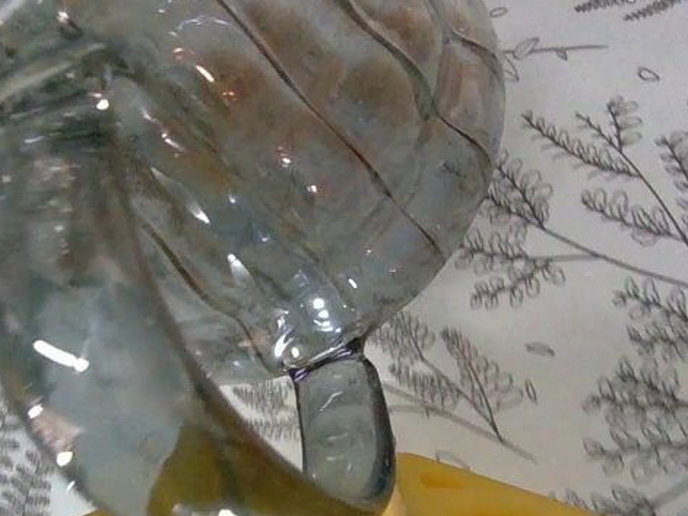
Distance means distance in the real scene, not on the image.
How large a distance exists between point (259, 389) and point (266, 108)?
7.1 cm

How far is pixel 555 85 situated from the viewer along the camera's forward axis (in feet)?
0.407

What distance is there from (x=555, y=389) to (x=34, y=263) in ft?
0.300

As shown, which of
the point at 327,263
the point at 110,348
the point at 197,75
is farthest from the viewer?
the point at 327,263

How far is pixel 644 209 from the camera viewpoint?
11.1cm

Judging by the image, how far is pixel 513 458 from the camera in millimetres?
105

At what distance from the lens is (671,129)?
114 millimetres

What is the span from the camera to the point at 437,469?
0.272 feet

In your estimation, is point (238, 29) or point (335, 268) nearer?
point (238, 29)

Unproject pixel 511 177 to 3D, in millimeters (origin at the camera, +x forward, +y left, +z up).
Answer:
(121, -35, 17)

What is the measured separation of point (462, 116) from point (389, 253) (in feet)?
0.091

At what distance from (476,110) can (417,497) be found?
2.65 inches

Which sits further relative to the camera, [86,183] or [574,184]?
[574,184]

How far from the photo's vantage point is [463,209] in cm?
10.7

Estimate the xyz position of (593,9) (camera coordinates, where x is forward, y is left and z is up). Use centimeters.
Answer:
(12.6, -5.4, 5.4)

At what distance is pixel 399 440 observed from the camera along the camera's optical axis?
112 mm

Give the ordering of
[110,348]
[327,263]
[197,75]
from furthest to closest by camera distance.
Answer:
[327,263], [197,75], [110,348]

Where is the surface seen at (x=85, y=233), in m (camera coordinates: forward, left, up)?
(0.049, 0.023, 0.002)

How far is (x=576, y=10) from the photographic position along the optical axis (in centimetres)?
12.8

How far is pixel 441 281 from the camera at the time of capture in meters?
0.119

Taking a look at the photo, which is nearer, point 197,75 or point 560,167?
point 197,75

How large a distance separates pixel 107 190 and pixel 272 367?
0.056m
